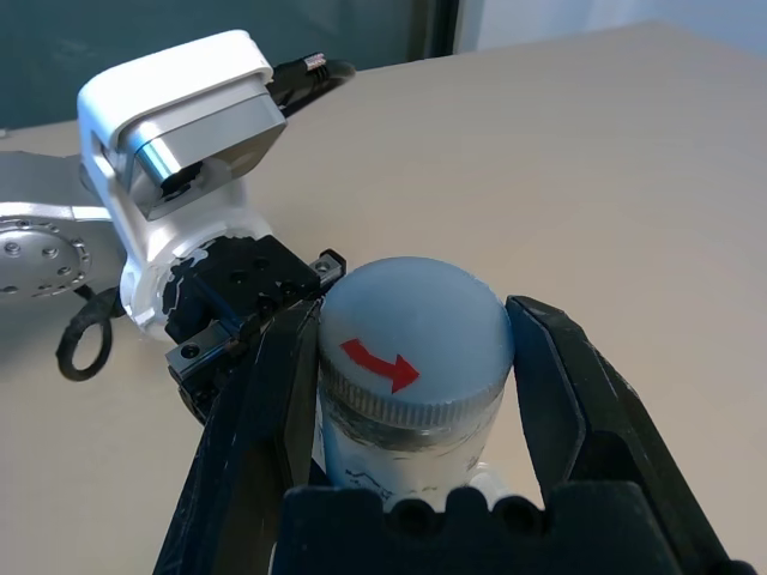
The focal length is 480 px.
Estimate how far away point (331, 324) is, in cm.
11.9
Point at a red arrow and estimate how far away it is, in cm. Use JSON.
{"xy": [380, 363], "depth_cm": 11.1}
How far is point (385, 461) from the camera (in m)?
0.122
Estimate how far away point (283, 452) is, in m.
0.083
